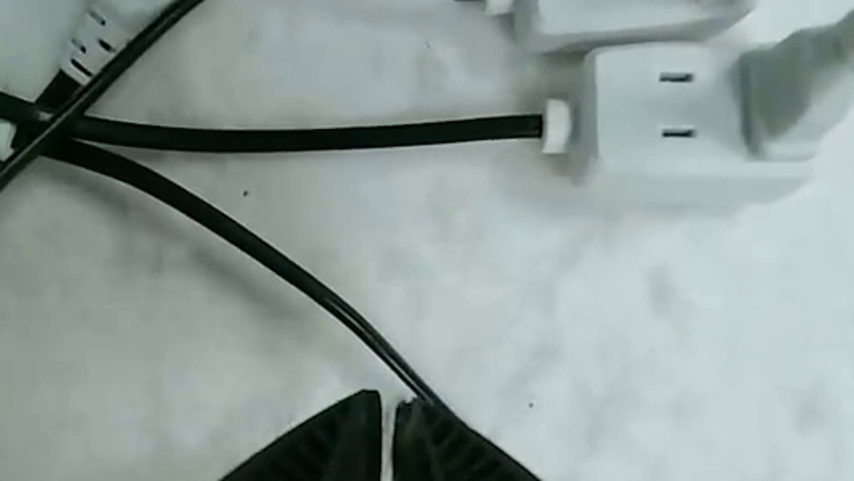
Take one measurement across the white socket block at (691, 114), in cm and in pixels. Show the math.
Physical size ≈ 3.4 cm
Endpoints: (690, 207), (692, 43)
Size in the image = √((692 - 690)² + (207 - 43)²) = 164 px
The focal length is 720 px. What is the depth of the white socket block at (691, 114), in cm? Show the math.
Distance from the camera = focal length × physical size / size in the image = 720 × 3.4 / 164 = 14.9 cm
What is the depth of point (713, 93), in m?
0.149
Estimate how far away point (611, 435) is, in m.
0.175
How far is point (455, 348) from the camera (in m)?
0.174
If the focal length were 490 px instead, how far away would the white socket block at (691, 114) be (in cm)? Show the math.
Distance from the camera = focal length × physical size / size in the image = 490 × 3.4 / 164 = 10.2 cm
